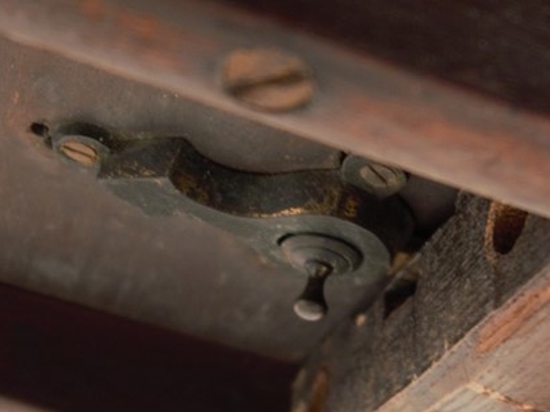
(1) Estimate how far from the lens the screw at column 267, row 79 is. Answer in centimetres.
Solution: Somewhere near 23.2 centimetres.
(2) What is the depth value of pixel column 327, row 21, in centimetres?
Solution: Estimated at 22.9 centimetres.
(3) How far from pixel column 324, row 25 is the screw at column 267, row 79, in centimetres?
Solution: Somewhere around 1.0 centimetres.
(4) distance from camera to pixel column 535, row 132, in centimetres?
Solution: Roughly 23.9 centimetres from the viewpoint.
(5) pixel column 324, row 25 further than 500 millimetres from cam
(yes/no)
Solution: no
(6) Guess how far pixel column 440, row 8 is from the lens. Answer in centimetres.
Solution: Roughly 24.0 centimetres from the viewpoint.
